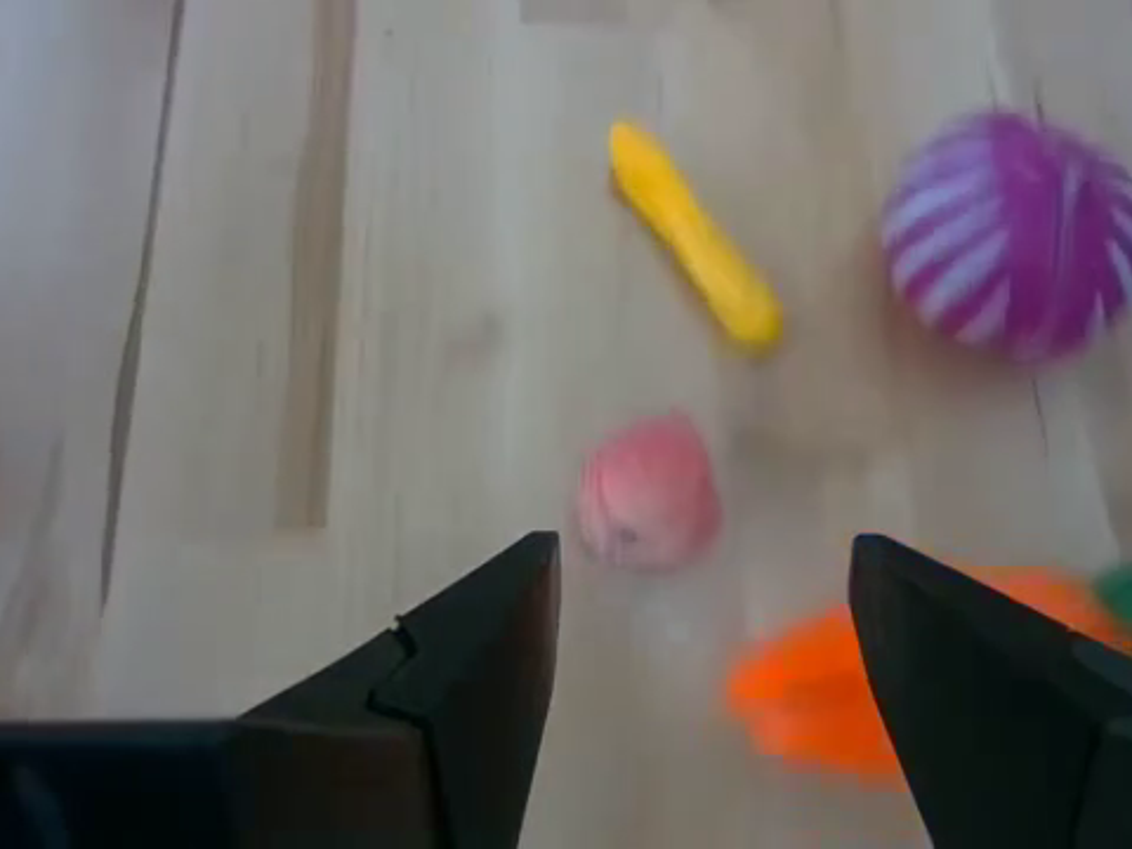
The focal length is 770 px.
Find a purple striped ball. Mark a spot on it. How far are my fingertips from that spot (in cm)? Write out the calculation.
Where the fingertips would meet: pixel (709, 566), depth ≈ 11.0 cm
Purple striped ball: pixel (1017, 232), depth ≈ 15.0 cm
Ahead = object depth - fingertip depth = 15.0 - 11.0 = 4.0 cm
Right of the fingertips ≈ 6.5 cm
Down from the fingertips ≈ -5.9 cm
Distance = √(ahead² + right² + down²) = √(4.0² + 6.5² + (-5.9)²) = 9.6 cm
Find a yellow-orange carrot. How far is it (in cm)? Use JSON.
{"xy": [689, 237], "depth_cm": 17.7}
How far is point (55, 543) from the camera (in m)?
0.155
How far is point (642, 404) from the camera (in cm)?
17.3
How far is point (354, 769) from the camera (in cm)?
4.7
